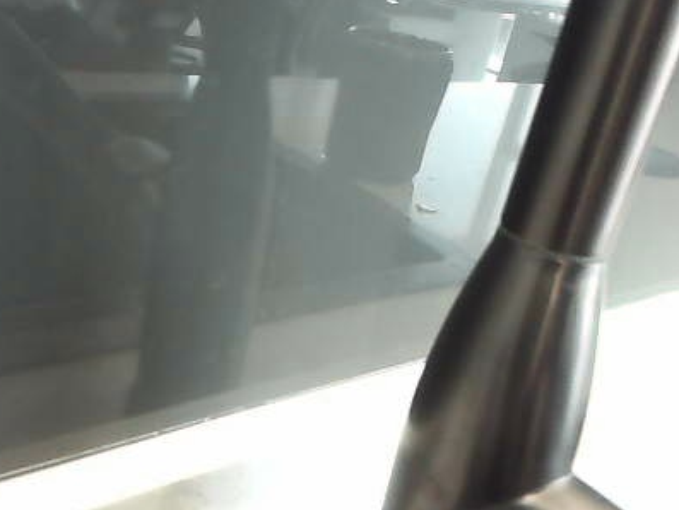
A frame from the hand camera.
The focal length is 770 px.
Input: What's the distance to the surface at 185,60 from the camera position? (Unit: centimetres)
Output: 18 centimeters
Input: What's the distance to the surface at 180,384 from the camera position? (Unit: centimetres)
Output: 22 centimeters
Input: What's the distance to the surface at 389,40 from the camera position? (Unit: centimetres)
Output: 21 centimeters
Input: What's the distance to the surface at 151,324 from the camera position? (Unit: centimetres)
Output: 20 centimeters
